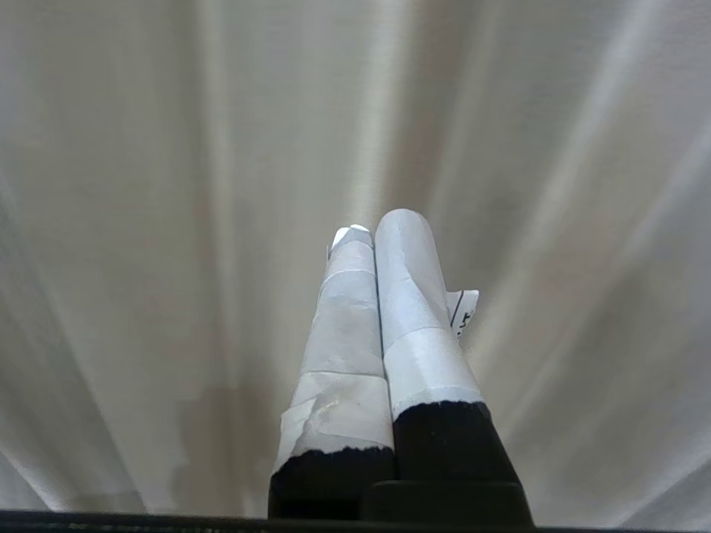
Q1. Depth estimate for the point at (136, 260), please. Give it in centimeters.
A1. The point at (136, 260) has a depth from the camera of 31.5 centimeters.

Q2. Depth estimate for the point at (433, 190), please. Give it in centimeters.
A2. The point at (433, 190) has a depth from the camera of 29.2 centimeters.

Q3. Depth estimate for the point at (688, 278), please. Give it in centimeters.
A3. The point at (688, 278) has a depth from the camera of 32.4 centimeters.

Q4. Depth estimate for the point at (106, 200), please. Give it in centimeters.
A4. The point at (106, 200) has a depth from the camera of 29.3 centimeters.

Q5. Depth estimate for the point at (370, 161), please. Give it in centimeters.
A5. The point at (370, 161) has a depth from the camera of 27.6 centimeters.

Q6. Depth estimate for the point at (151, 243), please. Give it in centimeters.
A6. The point at (151, 243) has a depth from the camera of 31.0 centimeters.

